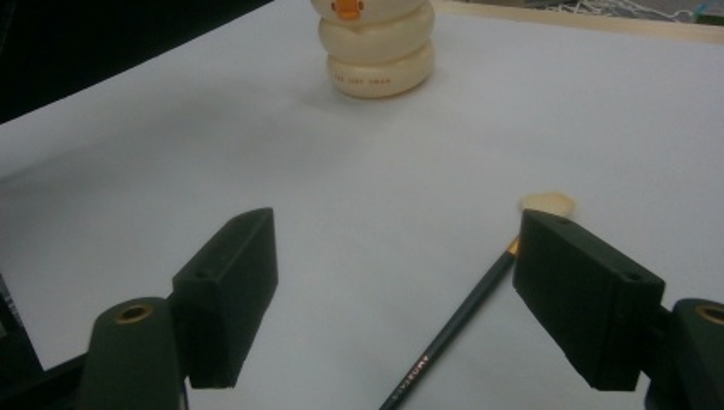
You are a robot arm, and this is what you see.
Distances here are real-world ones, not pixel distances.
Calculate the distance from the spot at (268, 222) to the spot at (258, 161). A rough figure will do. 21 cm
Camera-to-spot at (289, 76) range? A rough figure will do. 40 cm
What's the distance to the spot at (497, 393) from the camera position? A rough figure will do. 15 cm
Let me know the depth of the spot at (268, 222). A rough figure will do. 9 cm
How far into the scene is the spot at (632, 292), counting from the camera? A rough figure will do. 7 cm
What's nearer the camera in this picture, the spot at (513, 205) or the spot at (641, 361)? the spot at (641, 361)
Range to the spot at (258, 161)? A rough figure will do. 30 cm
